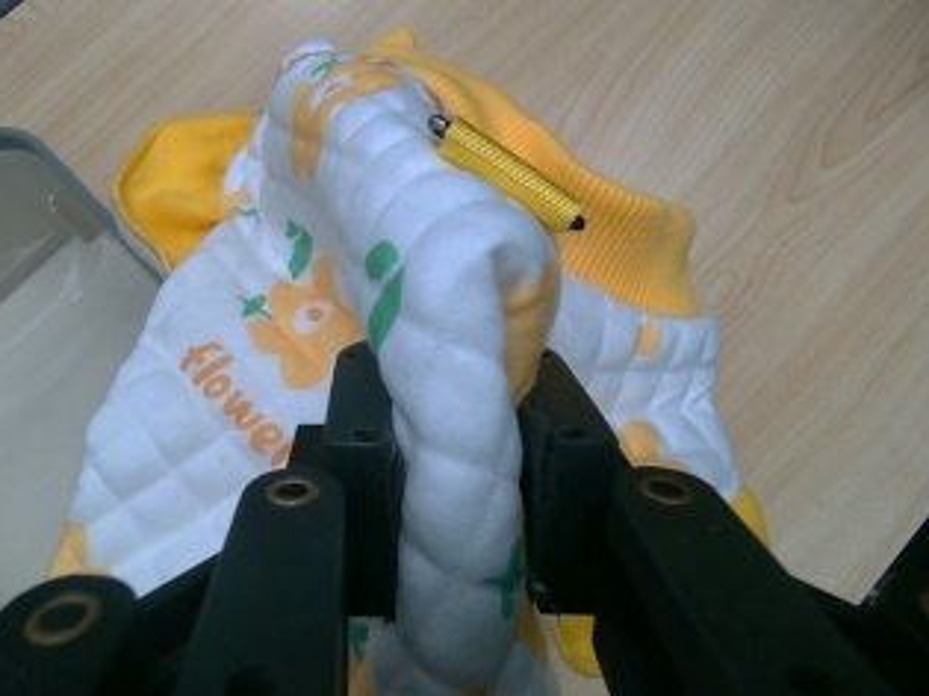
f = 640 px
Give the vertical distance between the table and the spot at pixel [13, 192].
Approx. 2.2 inches
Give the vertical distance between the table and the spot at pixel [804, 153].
Approx. 0.0 inches
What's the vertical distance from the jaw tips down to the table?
Approx. 8.2 inches
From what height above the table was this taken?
Approx. 12.6 inches
